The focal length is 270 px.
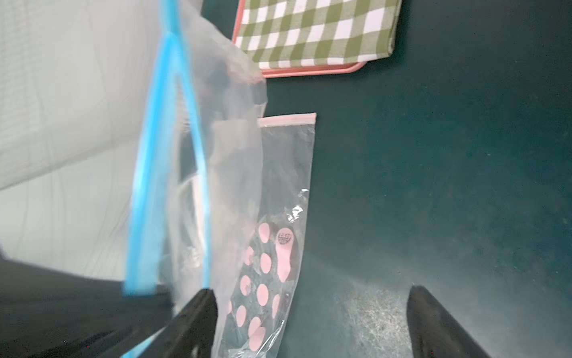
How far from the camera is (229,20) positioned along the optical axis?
1.787ft

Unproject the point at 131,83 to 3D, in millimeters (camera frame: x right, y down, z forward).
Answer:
(-339, -200, 609)

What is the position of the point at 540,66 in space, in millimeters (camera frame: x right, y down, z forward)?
(210, -87, 199)

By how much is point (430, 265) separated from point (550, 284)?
8.4cm

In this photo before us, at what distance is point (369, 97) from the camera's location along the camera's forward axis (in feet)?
1.01

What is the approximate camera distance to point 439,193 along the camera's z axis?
0.817ft

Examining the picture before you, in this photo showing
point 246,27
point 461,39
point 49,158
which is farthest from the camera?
point 49,158

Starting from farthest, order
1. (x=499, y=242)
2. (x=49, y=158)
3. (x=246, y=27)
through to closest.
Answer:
(x=49, y=158)
(x=246, y=27)
(x=499, y=242)

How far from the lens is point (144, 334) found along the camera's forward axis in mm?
136

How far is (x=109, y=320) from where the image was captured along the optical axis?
12.5cm

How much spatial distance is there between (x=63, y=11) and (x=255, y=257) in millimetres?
553

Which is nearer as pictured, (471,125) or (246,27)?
(471,125)

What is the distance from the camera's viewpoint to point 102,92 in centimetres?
58.1

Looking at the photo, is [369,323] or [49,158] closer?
[369,323]

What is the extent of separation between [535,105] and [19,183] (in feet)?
2.55

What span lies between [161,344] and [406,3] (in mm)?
349

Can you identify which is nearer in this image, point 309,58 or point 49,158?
point 309,58

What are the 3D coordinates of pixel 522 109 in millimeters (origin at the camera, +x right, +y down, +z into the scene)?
(198, -54, 206)

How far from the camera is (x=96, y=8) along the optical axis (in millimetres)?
538

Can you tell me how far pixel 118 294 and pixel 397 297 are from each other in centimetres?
24.1

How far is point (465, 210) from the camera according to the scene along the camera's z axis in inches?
9.18

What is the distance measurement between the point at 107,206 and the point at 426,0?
2.310ft

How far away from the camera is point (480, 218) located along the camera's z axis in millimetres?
225
